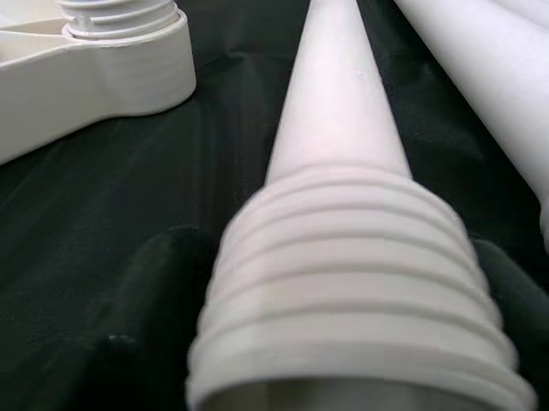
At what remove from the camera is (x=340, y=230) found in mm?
61

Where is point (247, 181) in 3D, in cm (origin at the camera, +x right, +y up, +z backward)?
(-1.1, 0.7, -13.5)

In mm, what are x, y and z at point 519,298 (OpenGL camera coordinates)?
(47, -19, -66)

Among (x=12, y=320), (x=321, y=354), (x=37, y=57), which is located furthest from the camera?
(x=37, y=57)

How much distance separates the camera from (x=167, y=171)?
0.471ft

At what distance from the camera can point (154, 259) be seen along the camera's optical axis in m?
0.07

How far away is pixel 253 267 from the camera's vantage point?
0.06m

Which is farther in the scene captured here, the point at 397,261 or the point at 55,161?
the point at 55,161

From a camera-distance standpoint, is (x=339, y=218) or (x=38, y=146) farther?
(x=38, y=146)

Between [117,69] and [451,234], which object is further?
[117,69]

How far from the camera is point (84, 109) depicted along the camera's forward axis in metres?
0.16

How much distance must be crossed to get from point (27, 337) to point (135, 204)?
5.3 centimetres

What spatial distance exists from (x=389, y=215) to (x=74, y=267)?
0.10 metres

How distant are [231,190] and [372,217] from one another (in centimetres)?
7.7

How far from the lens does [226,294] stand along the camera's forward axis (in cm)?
6.2

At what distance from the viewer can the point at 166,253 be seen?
7.2cm

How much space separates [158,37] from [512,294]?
0.525 ft

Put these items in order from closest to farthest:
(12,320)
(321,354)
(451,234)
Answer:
1. (321,354)
2. (451,234)
3. (12,320)

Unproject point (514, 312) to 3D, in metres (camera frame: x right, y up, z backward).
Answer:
(0.045, -0.021, -0.065)

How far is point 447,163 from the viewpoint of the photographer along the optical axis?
137 millimetres

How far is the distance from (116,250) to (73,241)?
0.02 m

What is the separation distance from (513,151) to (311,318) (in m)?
0.11

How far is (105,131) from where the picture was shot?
0.17 metres
